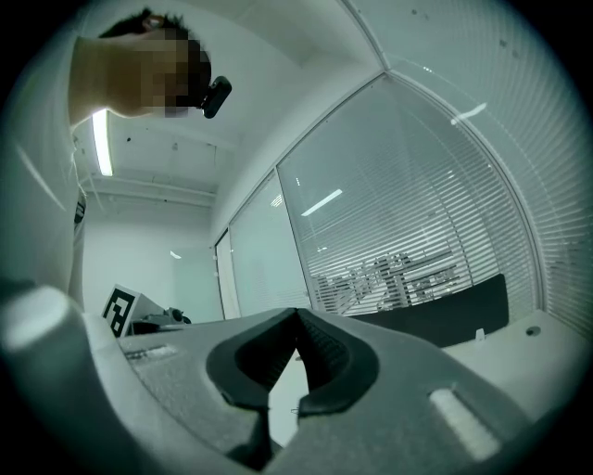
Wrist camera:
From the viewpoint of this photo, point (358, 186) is 70.5 cm away.
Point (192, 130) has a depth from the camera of 138.6 cm.
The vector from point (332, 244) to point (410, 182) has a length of 51.7 cm.
